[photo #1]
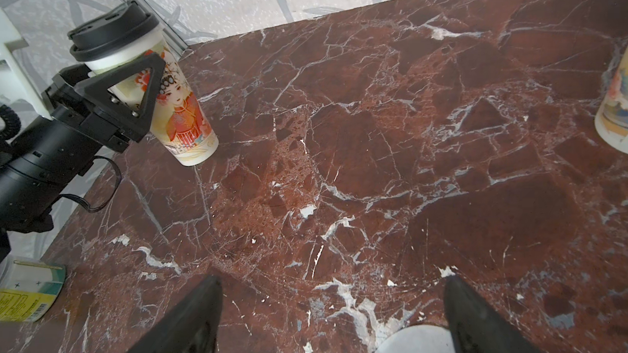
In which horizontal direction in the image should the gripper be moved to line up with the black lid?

Left.

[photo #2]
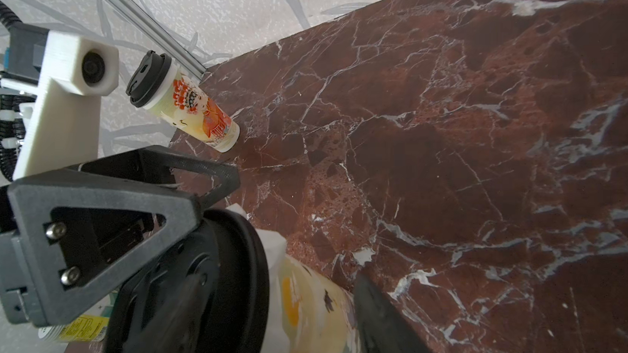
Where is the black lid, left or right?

Left.

